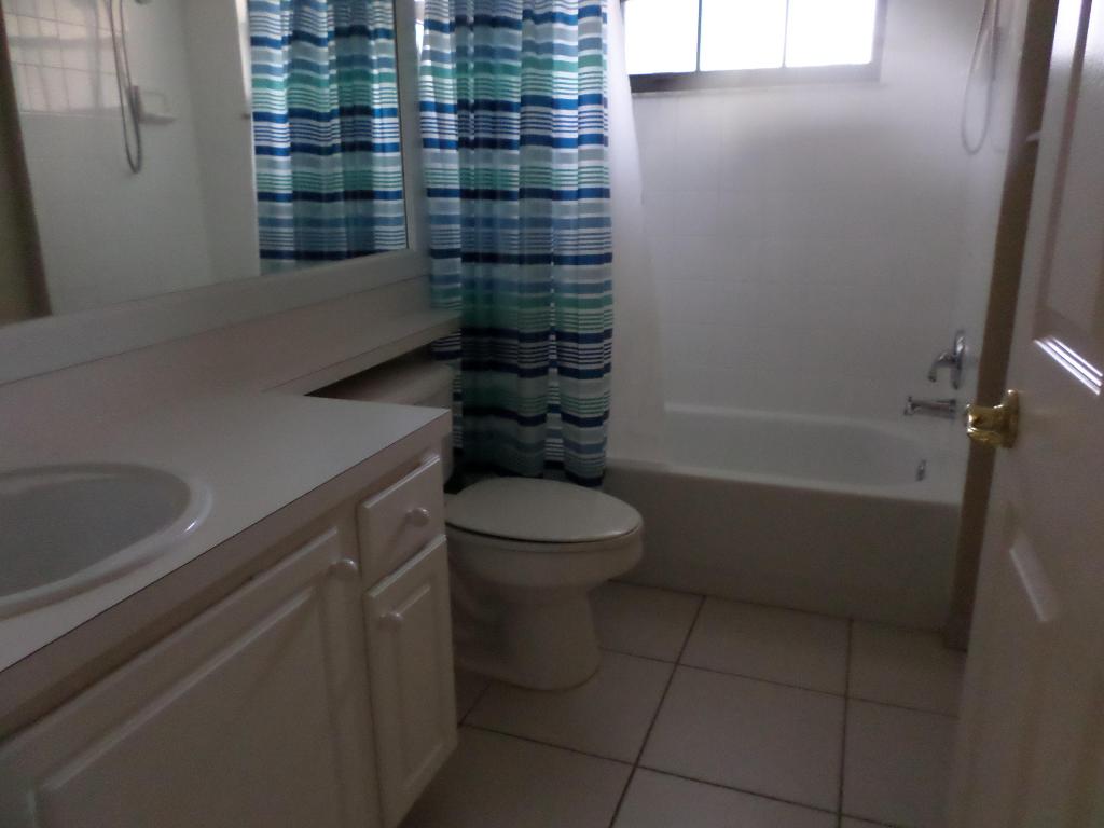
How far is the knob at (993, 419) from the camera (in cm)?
91.4
